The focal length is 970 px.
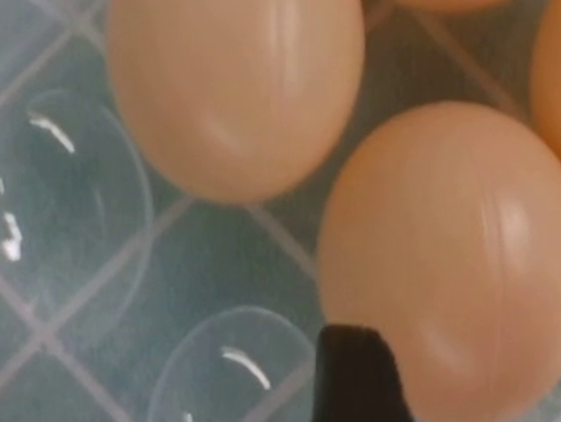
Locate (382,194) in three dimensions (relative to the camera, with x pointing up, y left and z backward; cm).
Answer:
(0.3, -1.6, -15.4)

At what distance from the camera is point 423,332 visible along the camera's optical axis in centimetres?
15.3

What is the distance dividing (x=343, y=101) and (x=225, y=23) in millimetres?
24

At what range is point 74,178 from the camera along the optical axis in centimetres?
19.8

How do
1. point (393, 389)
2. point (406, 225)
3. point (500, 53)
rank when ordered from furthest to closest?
point (500, 53) > point (406, 225) > point (393, 389)

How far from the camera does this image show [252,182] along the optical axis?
6.31 inches

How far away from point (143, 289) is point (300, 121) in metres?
0.06

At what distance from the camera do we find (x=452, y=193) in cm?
15.1

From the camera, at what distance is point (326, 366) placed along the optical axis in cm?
10.3

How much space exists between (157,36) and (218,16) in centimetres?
1.1

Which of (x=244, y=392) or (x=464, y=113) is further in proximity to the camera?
(x=244, y=392)

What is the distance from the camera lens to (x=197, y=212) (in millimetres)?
197

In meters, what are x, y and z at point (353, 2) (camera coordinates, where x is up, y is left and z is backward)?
(0.034, -0.012, -0.161)

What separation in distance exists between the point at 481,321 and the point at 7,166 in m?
0.10

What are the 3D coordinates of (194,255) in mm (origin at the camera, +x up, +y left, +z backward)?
(-9, 17, -197)

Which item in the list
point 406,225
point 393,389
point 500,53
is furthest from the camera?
point 500,53

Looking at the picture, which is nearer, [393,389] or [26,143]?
[393,389]

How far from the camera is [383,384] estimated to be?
0.10 meters

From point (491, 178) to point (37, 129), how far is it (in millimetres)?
95

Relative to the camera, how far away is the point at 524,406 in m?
0.16

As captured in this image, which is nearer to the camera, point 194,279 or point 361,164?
point 361,164

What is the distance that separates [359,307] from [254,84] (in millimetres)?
40

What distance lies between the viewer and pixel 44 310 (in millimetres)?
199
